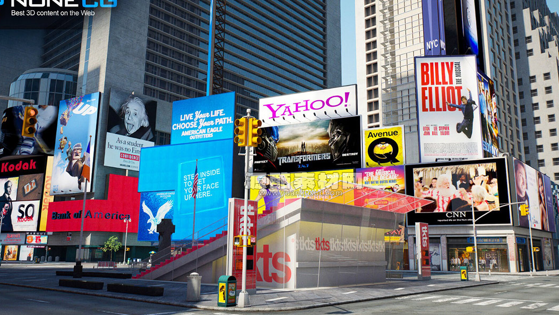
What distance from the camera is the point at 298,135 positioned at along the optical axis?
176 ft

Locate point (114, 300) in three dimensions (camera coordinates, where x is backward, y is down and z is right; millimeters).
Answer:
(-21297, 6832, -7895)

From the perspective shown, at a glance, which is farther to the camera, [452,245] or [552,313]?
[452,245]

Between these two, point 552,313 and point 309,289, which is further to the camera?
point 309,289

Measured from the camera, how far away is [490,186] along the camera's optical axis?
54.6 metres

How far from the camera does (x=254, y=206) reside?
22773 mm

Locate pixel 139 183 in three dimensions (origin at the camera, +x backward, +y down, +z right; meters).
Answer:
(-68.79, 4.02, -21.55)

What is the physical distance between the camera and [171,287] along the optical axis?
27.0m

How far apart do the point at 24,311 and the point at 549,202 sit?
75.9 metres

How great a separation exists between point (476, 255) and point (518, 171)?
26259 mm

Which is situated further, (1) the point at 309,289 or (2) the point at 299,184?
(2) the point at 299,184

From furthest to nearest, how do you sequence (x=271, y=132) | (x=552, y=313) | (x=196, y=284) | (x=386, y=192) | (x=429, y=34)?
(x=429, y=34)
(x=271, y=132)
(x=386, y=192)
(x=196, y=284)
(x=552, y=313)

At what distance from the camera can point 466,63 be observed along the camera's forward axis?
2332 inches

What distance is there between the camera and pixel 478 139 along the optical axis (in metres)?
57.5

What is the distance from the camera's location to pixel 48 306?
1851 cm

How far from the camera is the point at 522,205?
4349 centimetres

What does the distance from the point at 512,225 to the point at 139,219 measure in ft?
180

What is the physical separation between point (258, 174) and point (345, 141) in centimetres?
1375

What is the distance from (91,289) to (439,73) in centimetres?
5142

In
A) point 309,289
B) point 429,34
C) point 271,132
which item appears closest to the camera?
point 309,289

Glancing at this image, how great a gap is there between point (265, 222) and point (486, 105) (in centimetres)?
4689

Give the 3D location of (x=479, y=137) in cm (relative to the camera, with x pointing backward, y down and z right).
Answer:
(-5741, -255, 2606)

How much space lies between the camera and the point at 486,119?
60.4m
